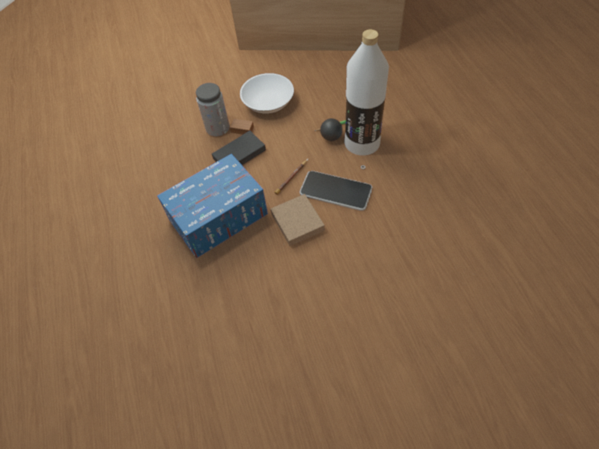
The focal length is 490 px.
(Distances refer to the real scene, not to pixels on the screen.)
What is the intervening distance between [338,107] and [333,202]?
32.0 centimetres

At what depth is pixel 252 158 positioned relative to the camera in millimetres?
1215

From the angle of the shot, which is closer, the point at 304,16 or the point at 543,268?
the point at 543,268

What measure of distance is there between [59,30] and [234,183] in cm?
97.5

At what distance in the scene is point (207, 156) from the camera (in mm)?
1231

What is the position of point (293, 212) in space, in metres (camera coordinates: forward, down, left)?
(1.091, -0.026, 0.014)

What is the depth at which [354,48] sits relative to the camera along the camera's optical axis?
1.420 meters

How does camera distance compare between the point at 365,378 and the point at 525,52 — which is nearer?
the point at 365,378

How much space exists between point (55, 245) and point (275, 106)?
0.645 metres

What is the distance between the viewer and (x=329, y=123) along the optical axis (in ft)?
3.915

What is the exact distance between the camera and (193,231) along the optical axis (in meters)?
0.994

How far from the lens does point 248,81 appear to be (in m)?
1.319

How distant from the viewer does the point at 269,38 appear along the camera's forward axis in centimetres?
141.7

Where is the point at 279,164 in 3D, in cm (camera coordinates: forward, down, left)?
(120.3, -14.9, 4.9)

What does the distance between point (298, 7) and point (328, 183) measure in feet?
1.745

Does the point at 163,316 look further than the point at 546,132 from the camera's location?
No

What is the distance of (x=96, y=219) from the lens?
1140 mm
